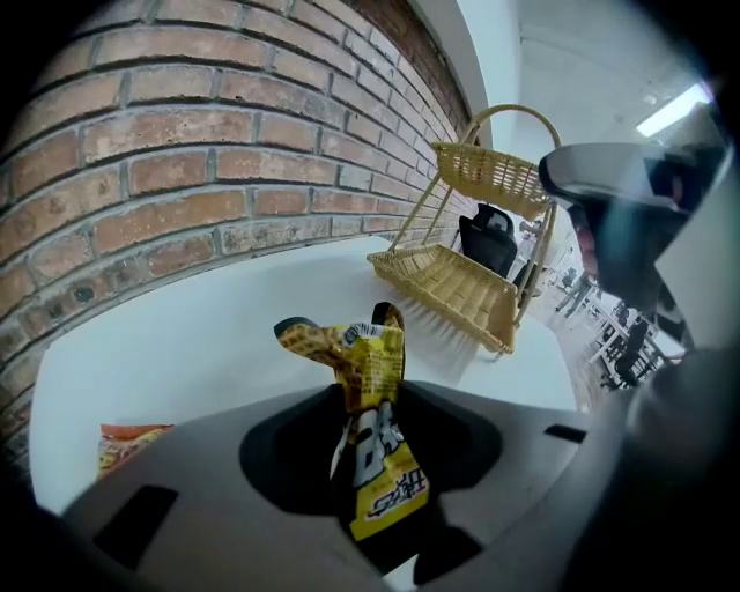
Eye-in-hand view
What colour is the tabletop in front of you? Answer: white
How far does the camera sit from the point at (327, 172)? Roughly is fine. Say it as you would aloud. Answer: thirty-one centimetres
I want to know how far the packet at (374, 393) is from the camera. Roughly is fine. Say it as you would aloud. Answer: nine centimetres
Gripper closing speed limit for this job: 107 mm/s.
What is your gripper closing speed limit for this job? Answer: 107 mm/s
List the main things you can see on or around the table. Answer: wicker basket stand, snack packets, brick wall, black bag or chair
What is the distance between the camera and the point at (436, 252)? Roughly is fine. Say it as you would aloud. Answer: forty centimetres
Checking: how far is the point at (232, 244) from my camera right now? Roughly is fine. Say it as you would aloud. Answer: twenty-four centimetres
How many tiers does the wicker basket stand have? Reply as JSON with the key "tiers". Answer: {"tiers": 2}
